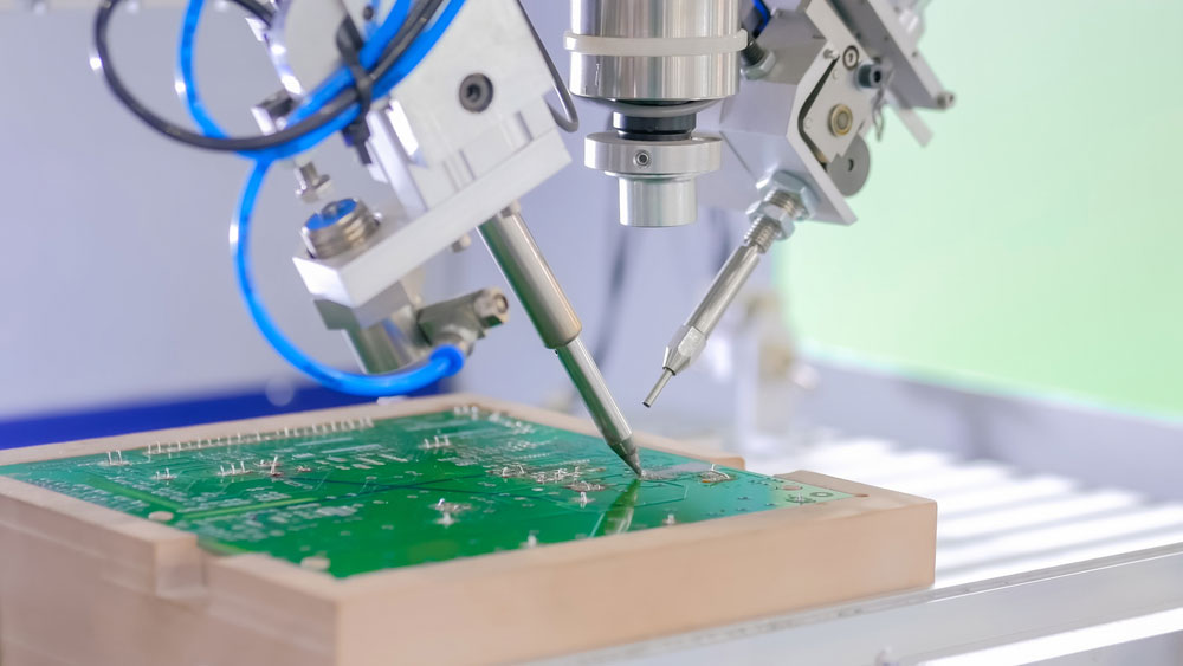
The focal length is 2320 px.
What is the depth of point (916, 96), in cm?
73.0
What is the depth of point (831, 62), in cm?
68.4
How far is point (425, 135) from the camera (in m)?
0.592
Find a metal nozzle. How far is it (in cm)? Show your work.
Location: (558, 327)
Edge pixels: (497, 215), (639, 473)
Size in the image = √((639 − 497)² + (473 − 215)²) = 294 px
Real size ≈ 8.0 cm
Distance = focal length × real size / size in the image = 2320 × 8.0 / 294 = 63.1 cm
